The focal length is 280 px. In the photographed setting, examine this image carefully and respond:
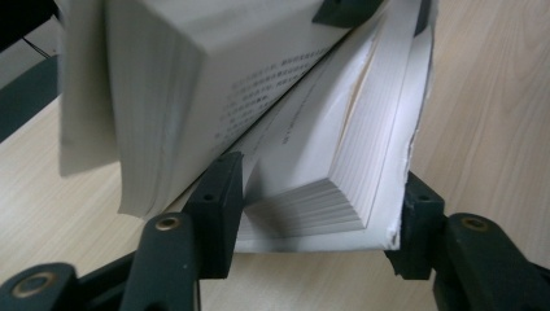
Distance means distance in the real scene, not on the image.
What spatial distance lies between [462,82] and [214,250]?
0.28 m

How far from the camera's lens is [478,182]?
20.5cm

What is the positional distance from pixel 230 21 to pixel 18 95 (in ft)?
3.78

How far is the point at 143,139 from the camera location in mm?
111

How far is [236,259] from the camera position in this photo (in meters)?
0.22

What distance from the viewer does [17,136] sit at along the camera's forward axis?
38.2 cm

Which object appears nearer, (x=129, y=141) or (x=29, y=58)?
(x=129, y=141)

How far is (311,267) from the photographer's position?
20.1cm

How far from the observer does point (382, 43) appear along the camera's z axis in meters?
0.10

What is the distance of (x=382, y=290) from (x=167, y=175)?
153mm

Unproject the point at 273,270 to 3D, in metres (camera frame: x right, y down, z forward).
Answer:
(-0.002, 0.084, 0.206)

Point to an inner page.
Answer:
[271,83]

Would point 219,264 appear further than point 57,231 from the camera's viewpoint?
No

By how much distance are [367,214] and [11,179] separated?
1.403ft

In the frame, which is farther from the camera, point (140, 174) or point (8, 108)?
point (8, 108)

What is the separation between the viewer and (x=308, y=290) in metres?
0.19

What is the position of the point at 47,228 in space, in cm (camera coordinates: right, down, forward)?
(-22.8, 7.3, 27.9)

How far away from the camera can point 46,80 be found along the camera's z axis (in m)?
0.91
